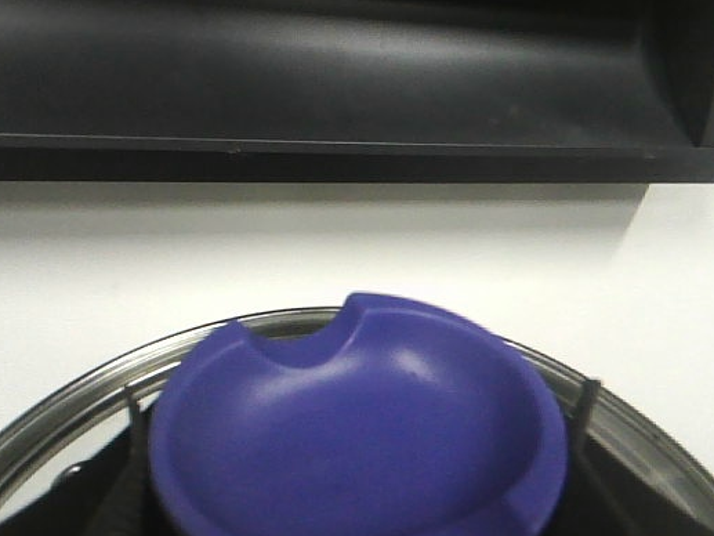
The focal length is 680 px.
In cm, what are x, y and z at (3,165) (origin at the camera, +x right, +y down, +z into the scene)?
(-16.4, -4.8, 31.5)

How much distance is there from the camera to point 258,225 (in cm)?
43.0

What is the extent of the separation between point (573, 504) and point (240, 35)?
33.6 centimetres

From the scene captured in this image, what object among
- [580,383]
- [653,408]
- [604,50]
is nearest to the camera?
[580,383]

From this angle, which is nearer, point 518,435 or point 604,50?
point 518,435

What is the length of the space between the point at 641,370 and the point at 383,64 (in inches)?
13.07

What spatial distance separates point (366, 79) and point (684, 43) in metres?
0.217

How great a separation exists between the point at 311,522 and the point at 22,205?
0.354 metres

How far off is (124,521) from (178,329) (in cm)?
35.9

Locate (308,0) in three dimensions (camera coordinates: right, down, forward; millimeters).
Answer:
(-28, -153, 383)

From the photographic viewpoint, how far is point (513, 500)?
8.6 centimetres

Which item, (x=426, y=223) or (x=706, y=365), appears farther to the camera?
(x=706, y=365)

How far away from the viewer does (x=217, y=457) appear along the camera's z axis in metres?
0.094

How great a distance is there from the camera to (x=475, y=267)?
19.01 inches

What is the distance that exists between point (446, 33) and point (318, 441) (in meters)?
0.359

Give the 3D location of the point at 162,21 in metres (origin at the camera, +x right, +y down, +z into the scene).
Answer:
(-0.103, -0.131, 0.357)

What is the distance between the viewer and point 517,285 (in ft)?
1.626

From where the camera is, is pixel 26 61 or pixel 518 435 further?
pixel 26 61

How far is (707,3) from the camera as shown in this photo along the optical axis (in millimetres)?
420

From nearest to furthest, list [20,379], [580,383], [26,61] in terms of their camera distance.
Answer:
[580,383], [26,61], [20,379]

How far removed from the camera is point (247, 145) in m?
0.344

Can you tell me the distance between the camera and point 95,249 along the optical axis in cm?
40.3

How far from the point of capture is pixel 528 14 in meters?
0.429
